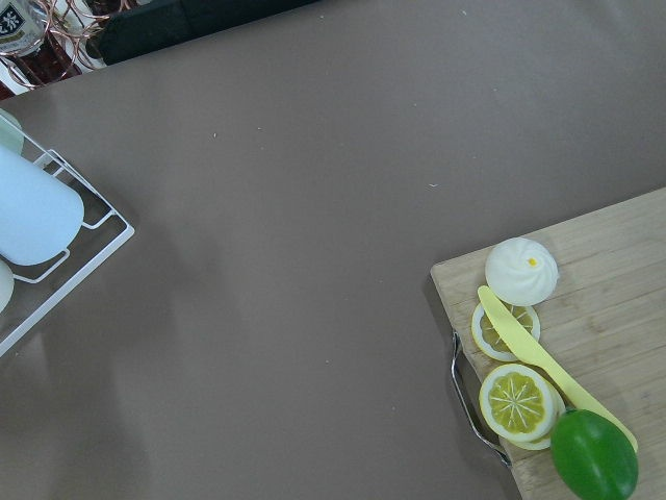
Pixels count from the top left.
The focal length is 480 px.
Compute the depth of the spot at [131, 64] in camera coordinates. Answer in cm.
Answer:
Its depth is about 54.4 cm.
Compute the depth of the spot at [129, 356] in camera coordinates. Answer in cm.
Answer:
About 44.1 cm from the camera.
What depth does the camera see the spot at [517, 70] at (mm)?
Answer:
Roughly 518 mm from the viewpoint.
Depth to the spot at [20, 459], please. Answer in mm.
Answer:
Maybe 417 mm.
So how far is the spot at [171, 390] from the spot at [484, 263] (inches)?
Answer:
roughly 11.9 in
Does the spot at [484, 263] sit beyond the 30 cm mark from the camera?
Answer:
Yes
